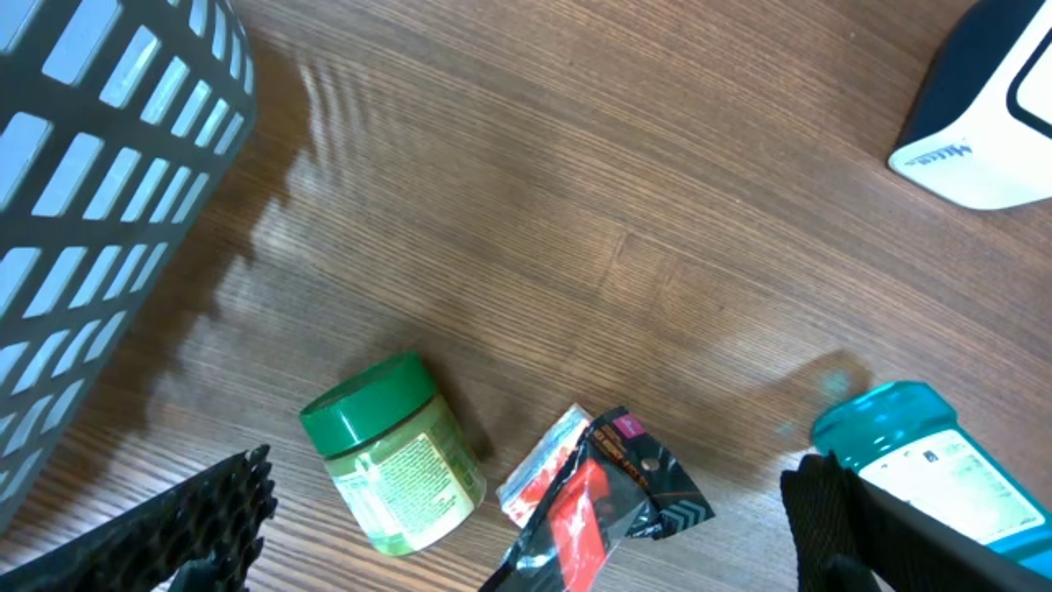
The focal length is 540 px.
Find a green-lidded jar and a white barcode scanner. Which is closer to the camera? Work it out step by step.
Green-lidded jar: at (382, 428), depth ≈ 24.4 cm
White barcode scanner: at (973, 150), depth ≈ 30.0 cm
Depths: 24.4 < 30.0
Answer: green-lidded jar
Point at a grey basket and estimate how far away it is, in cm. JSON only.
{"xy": [129, 104], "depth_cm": 15.8}
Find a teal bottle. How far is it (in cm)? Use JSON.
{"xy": [896, 438], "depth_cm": 29.9}
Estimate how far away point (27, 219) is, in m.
0.14
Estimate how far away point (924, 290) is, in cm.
36.0
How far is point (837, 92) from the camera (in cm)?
34.1
